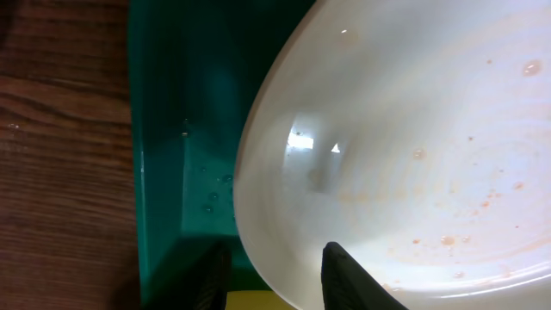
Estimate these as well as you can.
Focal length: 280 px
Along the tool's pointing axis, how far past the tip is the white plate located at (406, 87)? Approx. 0.9 inches.
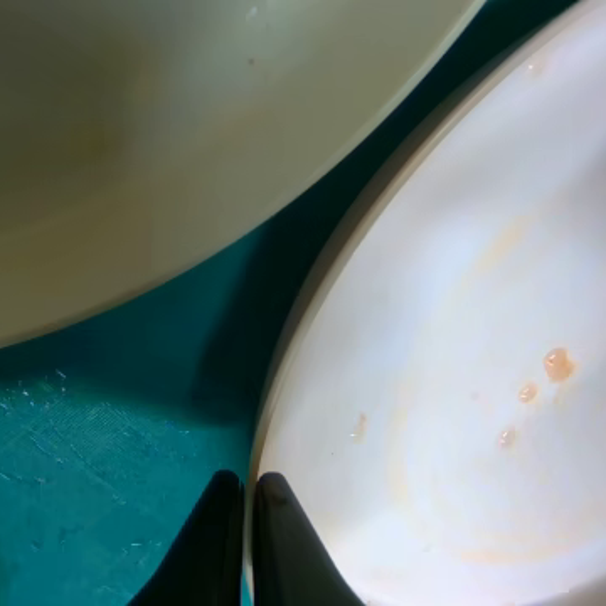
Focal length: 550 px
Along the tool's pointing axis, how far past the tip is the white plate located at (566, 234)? Approx. 1.3 inches.
